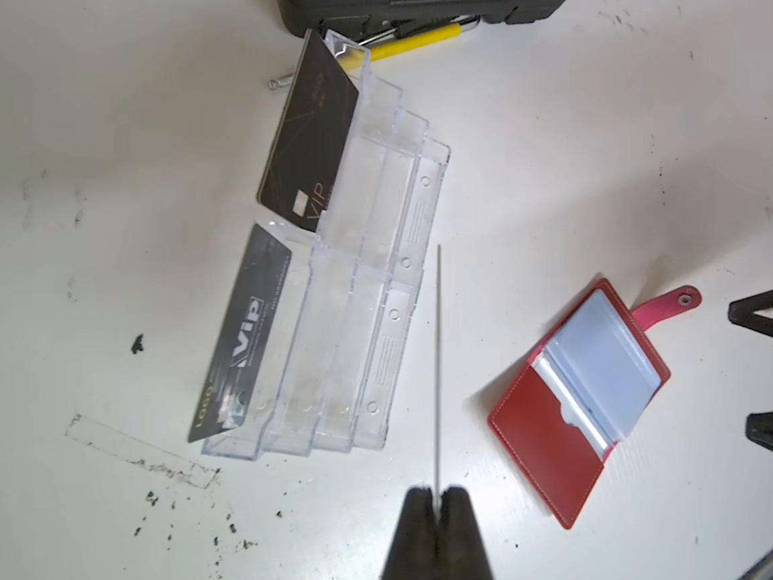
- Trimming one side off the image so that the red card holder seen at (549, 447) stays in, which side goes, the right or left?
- Left
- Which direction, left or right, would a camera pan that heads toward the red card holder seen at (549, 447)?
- Right
